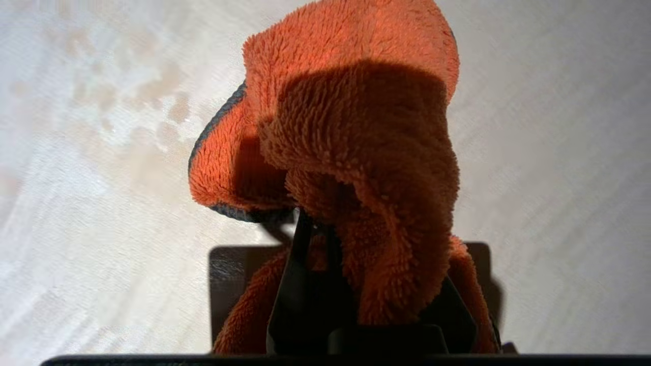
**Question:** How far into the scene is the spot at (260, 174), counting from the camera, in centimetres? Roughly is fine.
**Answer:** Approx. 12 centimetres.

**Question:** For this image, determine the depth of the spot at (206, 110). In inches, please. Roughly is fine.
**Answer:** Approx. 7 inches.

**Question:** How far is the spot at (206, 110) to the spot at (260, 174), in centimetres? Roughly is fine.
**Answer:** Approx. 8 centimetres.

